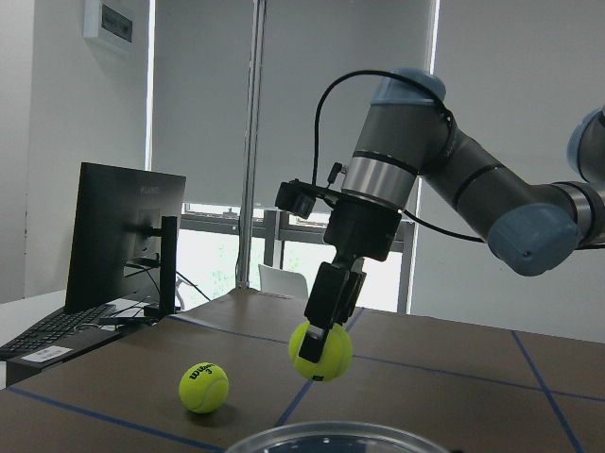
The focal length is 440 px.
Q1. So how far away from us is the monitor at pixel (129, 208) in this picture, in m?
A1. roughly 1.048 m

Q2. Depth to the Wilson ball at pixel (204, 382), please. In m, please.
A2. roughly 0.597 m

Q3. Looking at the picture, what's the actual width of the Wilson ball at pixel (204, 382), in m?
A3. roughly 0.067 m

